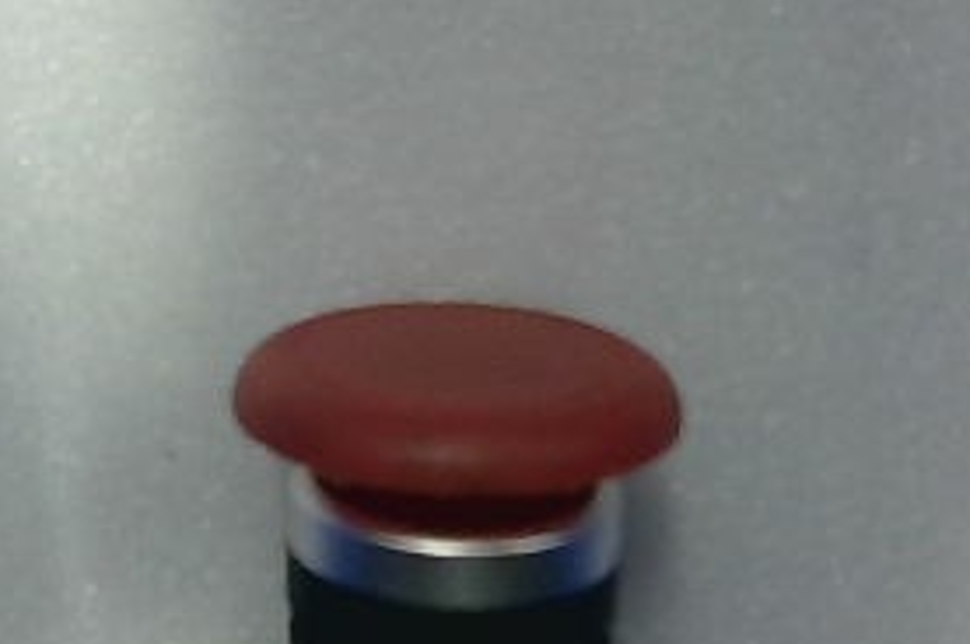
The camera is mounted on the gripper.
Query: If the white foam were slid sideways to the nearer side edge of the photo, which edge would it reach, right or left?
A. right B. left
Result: A. right
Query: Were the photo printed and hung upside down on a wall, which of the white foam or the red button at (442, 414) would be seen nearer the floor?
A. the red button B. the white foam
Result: B. the white foam
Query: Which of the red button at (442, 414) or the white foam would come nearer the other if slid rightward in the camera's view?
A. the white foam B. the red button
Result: B. the red button
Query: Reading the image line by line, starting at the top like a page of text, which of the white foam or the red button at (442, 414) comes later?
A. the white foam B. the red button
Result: B. the red button
